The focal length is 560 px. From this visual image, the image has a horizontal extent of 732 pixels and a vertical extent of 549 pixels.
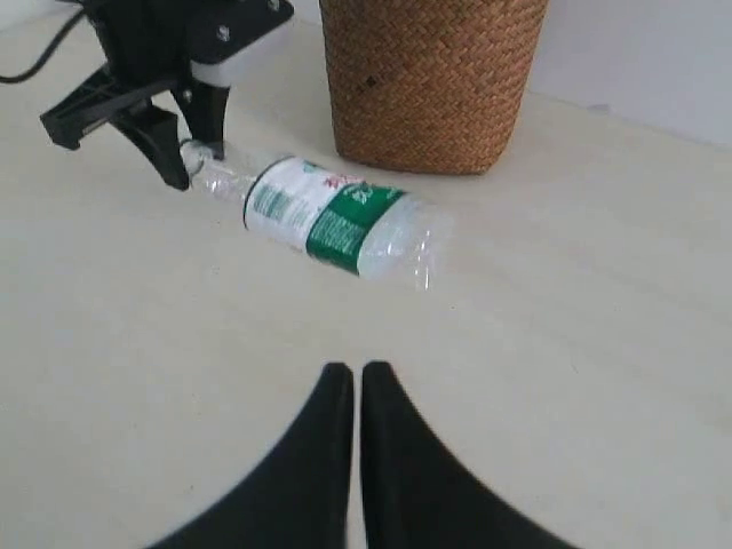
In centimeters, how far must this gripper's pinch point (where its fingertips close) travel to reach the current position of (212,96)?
27.5

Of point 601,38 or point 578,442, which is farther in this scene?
point 601,38

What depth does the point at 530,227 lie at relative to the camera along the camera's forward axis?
52.2cm

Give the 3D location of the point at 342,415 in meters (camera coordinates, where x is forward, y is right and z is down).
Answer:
(0.092, -0.003, 0.027)

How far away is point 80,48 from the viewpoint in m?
0.837

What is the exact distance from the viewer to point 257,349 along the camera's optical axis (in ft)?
1.419

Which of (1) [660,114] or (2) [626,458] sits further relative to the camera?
(1) [660,114]

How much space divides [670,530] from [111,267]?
1.515 feet

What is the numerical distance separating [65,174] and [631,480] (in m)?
0.590

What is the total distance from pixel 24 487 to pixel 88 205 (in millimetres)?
291

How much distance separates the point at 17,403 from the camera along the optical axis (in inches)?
16.00

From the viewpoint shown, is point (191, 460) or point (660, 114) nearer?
point (191, 460)

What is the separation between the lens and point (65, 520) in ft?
1.135

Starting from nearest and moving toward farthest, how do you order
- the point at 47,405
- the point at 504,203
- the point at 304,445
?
the point at 304,445
the point at 47,405
the point at 504,203

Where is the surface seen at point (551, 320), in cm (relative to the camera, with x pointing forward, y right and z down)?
(44.2, 14.7, 5.5)

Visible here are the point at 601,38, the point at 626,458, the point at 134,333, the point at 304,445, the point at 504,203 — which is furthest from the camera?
the point at 601,38

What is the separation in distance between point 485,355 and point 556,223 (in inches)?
6.69

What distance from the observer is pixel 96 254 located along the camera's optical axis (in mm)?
515

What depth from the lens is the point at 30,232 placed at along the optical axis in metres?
0.540

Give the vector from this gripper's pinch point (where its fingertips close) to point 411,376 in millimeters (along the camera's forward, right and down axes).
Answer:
(290, 35, 60)

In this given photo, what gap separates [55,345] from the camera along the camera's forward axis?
0.442 meters

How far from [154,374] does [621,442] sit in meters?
0.327

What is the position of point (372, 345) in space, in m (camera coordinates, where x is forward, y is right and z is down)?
(0.431, 0.006, 0.073)

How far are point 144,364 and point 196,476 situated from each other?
104 mm

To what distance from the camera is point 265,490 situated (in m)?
0.071

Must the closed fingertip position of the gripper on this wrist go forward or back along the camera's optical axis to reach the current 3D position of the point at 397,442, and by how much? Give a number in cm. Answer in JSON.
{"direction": "back", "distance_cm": 3.6}

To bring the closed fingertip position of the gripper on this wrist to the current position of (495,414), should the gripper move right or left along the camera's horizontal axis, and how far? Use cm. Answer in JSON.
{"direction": "right", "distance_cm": 9.0}
